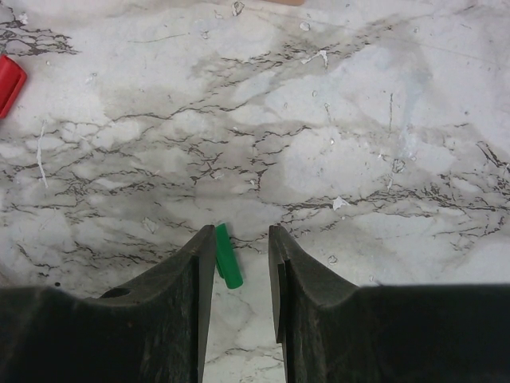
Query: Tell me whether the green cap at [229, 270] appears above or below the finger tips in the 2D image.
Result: Below
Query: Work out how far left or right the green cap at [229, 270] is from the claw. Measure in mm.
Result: 10 millimetres to the left
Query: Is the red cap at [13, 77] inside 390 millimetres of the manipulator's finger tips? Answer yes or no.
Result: Yes
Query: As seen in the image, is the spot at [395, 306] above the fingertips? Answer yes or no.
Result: No
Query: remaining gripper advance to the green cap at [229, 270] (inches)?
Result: 0.3 inches
